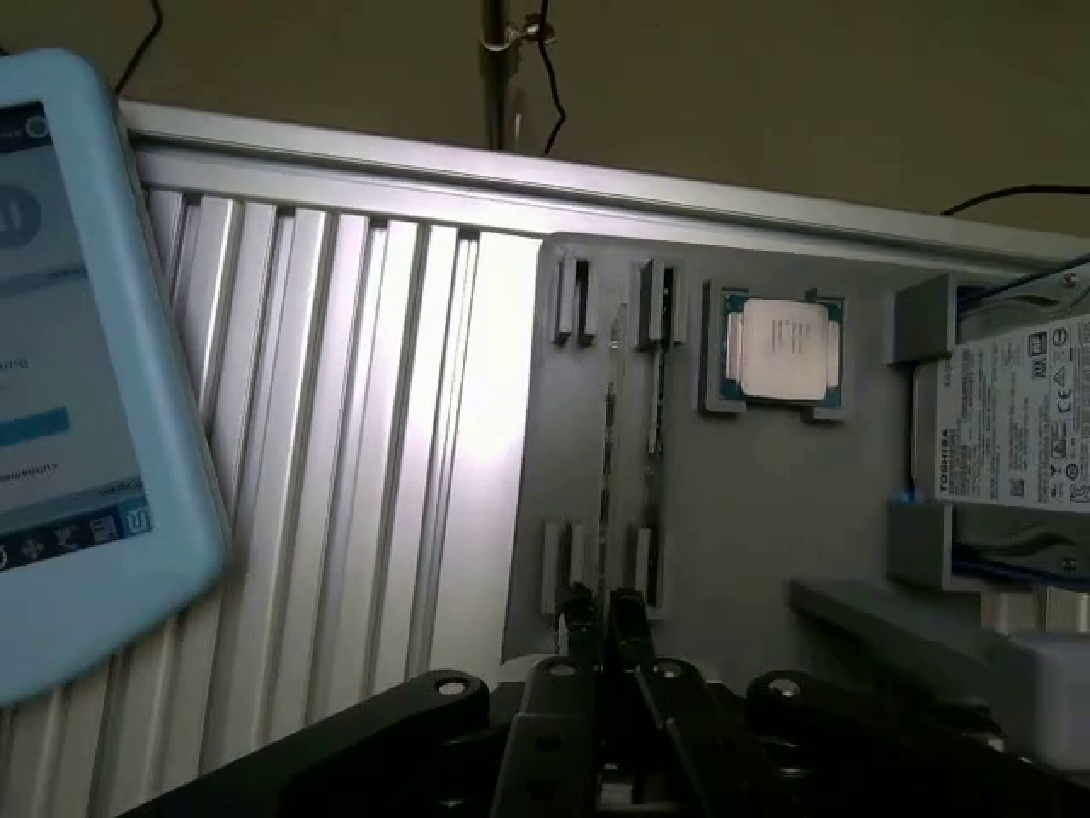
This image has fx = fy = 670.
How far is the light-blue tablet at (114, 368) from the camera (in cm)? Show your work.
True span ≈ 20.3 cm
Edges: (114, 108), (114, 653)
Apparent span = 653 - 108 = 545 px
Depth = focal length · true span / apparent span = 670 · 20.3 / 545 = 25.0 cm
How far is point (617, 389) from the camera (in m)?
0.288
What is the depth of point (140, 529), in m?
0.242
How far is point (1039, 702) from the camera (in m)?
0.151
